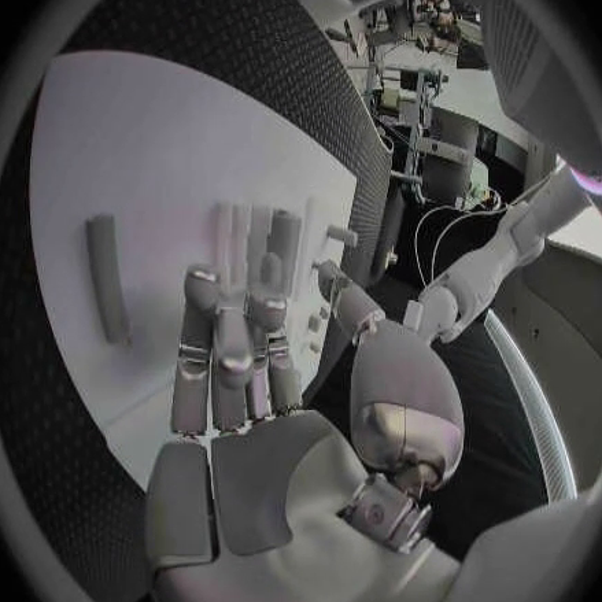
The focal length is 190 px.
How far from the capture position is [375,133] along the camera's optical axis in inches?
12.94

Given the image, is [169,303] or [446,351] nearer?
[169,303]

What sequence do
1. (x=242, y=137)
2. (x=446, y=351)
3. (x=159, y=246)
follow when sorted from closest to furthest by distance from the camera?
(x=159, y=246)
(x=242, y=137)
(x=446, y=351)

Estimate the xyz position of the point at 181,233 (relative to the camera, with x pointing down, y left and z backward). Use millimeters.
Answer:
(-33, 72, -94)

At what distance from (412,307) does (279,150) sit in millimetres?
347

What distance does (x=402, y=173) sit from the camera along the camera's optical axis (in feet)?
3.151

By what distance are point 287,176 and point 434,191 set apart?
125.2cm

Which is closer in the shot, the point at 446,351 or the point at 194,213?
the point at 194,213

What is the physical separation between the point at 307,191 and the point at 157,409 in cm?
21.7

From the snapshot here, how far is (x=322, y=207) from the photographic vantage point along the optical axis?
0.741 ft

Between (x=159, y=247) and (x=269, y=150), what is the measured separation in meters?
0.101

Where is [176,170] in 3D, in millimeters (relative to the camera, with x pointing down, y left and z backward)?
(-58, 69, -79)

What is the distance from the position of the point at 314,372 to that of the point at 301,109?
414 millimetres

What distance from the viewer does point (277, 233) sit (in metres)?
0.136

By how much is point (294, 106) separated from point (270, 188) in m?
0.071

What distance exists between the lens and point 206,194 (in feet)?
0.327

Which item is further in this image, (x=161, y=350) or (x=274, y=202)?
(x=274, y=202)

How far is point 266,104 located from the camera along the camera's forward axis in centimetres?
11.1

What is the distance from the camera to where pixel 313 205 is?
0.203m

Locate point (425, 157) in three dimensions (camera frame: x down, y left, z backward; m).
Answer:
(-0.759, -0.808, -0.897)

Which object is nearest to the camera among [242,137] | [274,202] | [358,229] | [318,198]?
[242,137]

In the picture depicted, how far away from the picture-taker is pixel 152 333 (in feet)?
0.305

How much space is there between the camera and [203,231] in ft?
0.350
